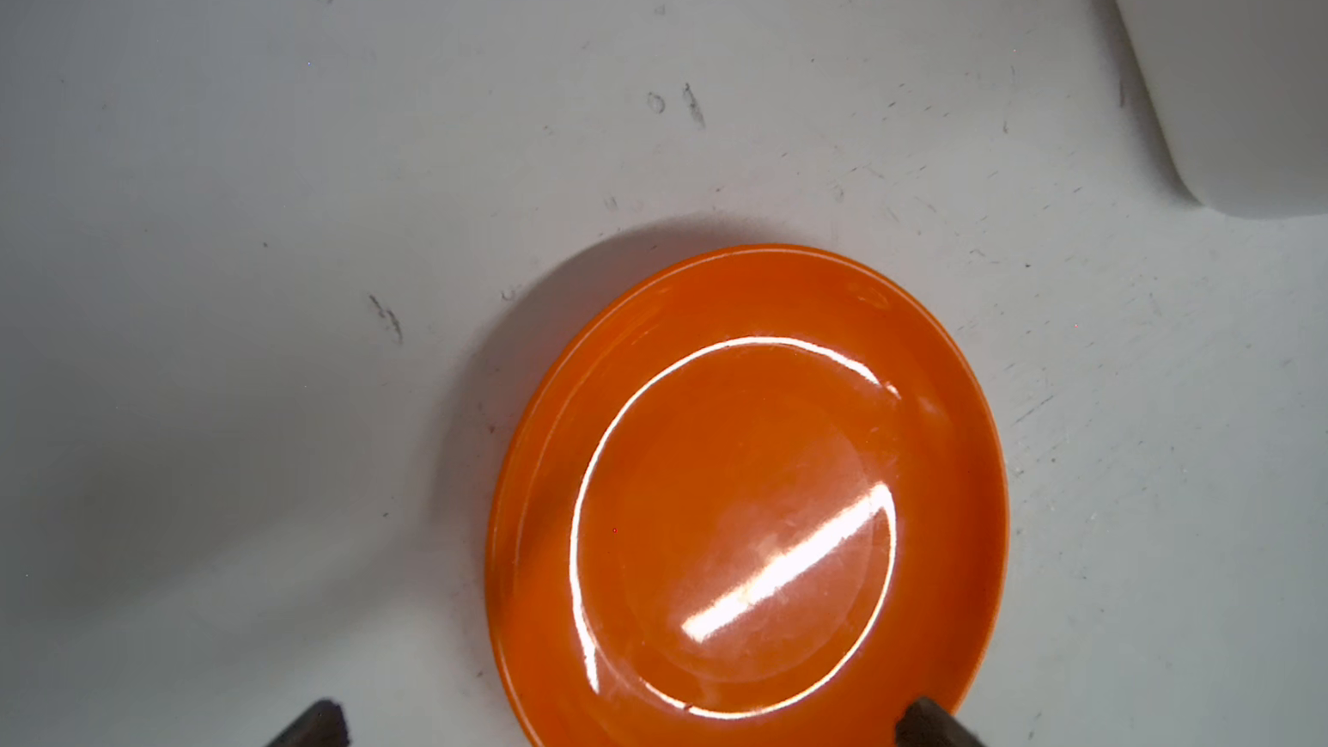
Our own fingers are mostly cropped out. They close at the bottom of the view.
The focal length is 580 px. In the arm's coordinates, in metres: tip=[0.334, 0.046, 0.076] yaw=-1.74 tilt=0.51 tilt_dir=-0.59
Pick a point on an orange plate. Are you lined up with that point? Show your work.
Orange plate: pixel (747, 529)
Going straight down, the gripper lands at: (565, 601)
Error right in the image ≈ 0.053 m
Error up in the image ≈ 0.014 m
Image right, in the arm's axes = (cos(yaw), sin(yaw)) = (cos(-1.74), sin(-1.74)) = (-0.168, -0.986)
Image up, in the arm's axes = (-sin(yaw), cos(yaw)) = (0.986, -0.168)
Move = error right × image right + error up × image up = 0.053 × (-0.168, -0.986) + 0.014 × (0.986, -0.168) = (0.005, -0.055) m
Target = tip + move = (0.334, 0.046) + (0.005, -0.055) = (0.339, -0.009) m
Length of the move = √(0.005² + (-0.055)²) = 0.055 m
Lined up (within 0.02 m)? 0.055 ≥ 0.02, so no
